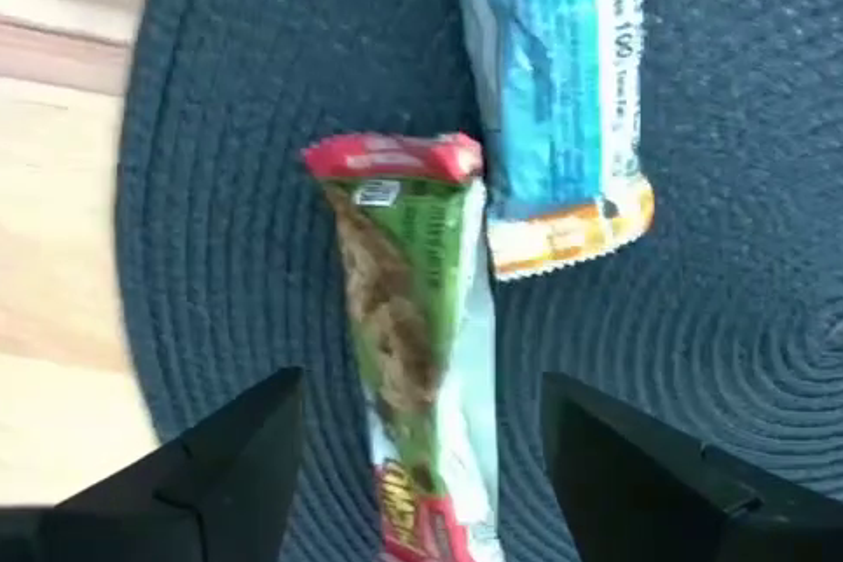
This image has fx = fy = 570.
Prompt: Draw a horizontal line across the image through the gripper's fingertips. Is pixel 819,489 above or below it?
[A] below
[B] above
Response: A

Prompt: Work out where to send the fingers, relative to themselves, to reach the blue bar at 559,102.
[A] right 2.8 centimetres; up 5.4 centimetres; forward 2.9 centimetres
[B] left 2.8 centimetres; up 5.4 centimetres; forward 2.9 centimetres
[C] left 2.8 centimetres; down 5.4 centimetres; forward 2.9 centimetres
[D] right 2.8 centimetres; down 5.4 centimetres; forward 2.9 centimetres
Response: A

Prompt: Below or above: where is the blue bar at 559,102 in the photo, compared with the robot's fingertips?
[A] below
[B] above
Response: B

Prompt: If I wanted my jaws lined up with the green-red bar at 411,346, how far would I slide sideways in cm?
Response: left 0.3 centimetres

